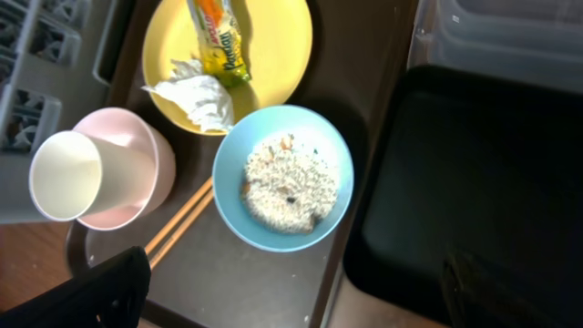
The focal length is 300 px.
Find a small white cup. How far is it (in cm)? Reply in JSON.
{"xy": [84, 194], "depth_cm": 28.1}
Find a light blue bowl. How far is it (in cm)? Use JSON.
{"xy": [278, 118], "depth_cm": 26.7}
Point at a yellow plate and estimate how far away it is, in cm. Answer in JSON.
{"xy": [274, 21], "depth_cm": 30.1}
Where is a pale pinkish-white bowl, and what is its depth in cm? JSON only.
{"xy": [112, 124], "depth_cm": 30.8}
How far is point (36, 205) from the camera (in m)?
0.25
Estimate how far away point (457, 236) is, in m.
0.25
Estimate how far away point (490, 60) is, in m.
0.21
